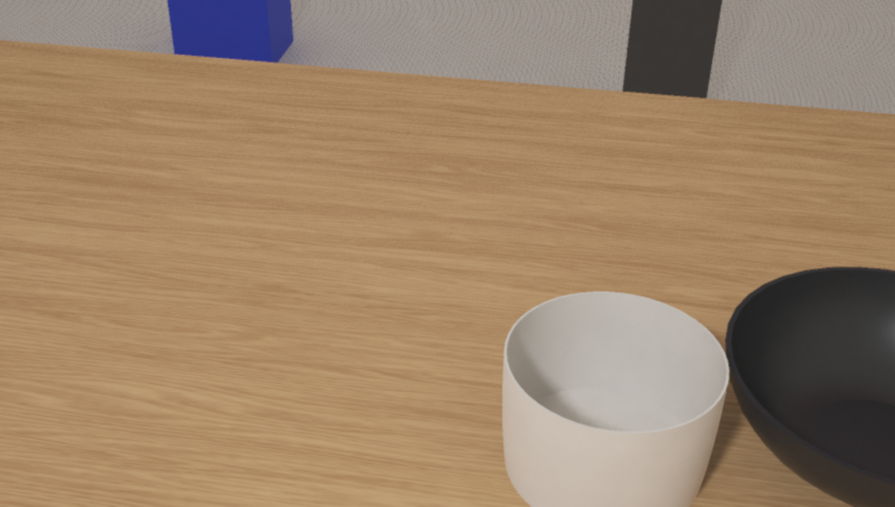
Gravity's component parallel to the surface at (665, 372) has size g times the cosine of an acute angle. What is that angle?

3 deg

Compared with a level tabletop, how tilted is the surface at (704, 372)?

89 deg

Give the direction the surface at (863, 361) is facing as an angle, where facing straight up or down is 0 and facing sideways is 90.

35 deg

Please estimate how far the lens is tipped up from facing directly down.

56 deg

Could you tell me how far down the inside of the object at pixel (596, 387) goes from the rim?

0.063 meters

